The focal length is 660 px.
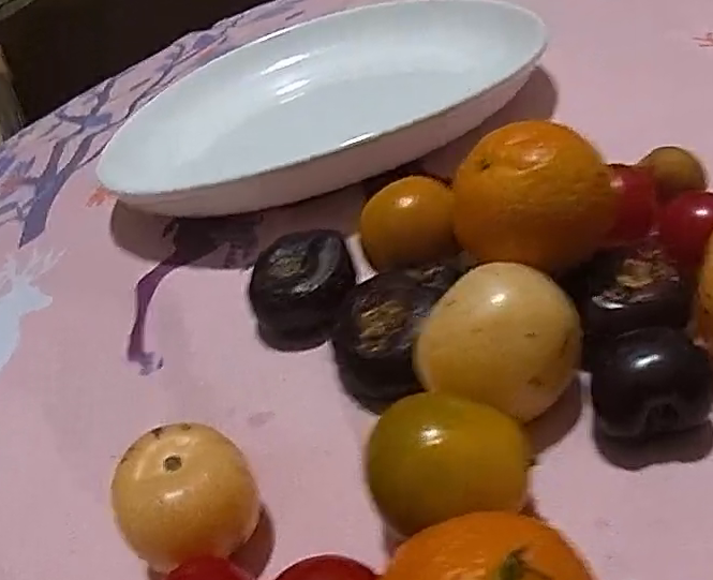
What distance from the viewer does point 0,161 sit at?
63.7cm

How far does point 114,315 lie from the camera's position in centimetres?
28.9

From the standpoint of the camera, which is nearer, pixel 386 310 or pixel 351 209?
pixel 386 310

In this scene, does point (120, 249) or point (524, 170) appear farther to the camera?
point (120, 249)

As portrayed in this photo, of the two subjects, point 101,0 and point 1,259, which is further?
point 101,0

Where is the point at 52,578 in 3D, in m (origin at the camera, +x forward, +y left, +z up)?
(0.178, 0.100, -0.083)

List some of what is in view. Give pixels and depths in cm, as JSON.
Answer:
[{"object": "white plate", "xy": [322, 105], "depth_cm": 38.9}]

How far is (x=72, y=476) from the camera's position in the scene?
214 millimetres

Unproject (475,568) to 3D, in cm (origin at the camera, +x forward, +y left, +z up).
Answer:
(10.1, -1.9, -4.6)

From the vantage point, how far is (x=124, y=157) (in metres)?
0.37

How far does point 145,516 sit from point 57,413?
118 mm

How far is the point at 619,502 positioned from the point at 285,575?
81 mm

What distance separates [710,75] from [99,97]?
0.60 meters

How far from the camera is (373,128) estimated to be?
34.0cm

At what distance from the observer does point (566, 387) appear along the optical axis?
0.16 m

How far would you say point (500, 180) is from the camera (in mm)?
169

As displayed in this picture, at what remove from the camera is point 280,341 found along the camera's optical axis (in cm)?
23.2

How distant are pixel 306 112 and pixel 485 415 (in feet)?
0.95
